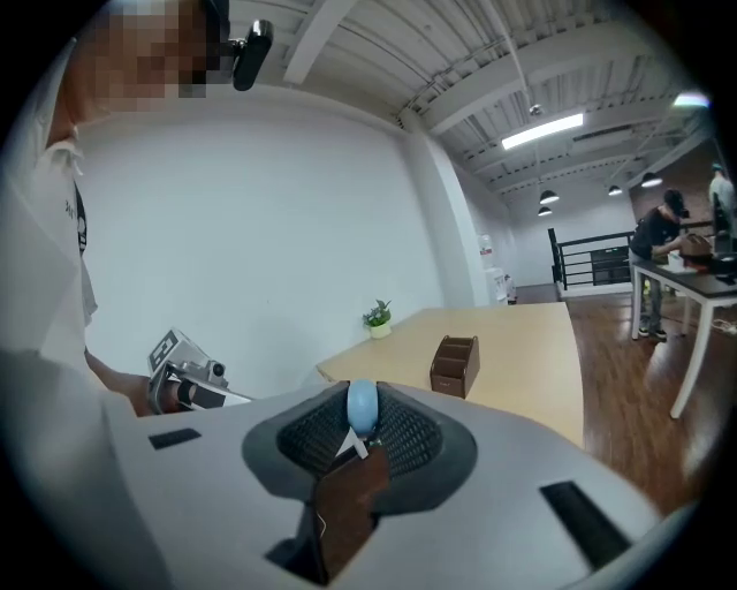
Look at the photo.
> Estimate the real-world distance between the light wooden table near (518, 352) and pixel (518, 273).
5724mm
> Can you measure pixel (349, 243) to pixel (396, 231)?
483mm
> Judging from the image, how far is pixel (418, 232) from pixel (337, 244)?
865mm
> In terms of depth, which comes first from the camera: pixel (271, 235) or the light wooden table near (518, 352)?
The light wooden table near (518, 352)
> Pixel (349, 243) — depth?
1067mm
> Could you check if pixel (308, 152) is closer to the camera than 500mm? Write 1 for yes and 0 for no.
0
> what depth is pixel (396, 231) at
1343mm
